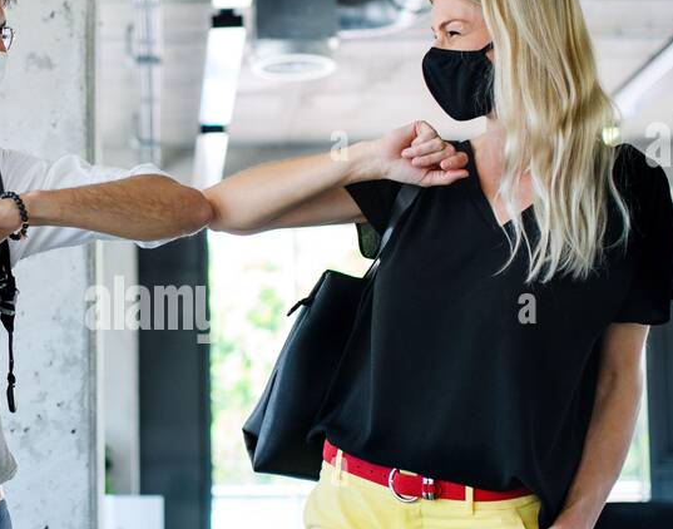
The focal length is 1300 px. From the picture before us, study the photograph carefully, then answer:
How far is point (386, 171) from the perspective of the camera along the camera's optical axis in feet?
5.59

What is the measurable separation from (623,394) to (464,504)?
304mm

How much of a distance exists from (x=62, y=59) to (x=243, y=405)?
6.50m

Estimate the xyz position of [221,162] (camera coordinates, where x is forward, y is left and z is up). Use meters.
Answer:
(7.93, 0.70, 0.62)

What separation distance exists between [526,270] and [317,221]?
0.29 meters

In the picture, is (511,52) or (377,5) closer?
(511,52)

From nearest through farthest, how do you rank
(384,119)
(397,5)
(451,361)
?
1. (451,361)
2. (397,5)
3. (384,119)

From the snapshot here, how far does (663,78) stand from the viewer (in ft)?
22.0

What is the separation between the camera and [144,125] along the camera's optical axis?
25.7ft

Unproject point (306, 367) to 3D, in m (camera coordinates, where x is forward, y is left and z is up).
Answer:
(1.82, 0.04, -0.14)

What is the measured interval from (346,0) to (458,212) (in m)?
4.57

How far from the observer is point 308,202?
5.74 feet

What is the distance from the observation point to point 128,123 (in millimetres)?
8338

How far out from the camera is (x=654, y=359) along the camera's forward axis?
30.2 feet

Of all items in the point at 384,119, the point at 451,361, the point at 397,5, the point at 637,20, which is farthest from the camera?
the point at 384,119

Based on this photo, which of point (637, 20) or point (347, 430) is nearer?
point (347, 430)

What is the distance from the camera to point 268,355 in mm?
9229

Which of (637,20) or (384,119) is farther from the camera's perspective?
(384,119)

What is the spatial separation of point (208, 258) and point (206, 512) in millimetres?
1757

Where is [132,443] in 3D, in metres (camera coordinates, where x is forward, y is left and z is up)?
(8.60, 1.36, -1.20)

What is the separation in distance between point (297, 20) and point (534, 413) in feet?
14.4

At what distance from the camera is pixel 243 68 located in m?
7.14

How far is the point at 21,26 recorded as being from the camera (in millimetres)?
2740
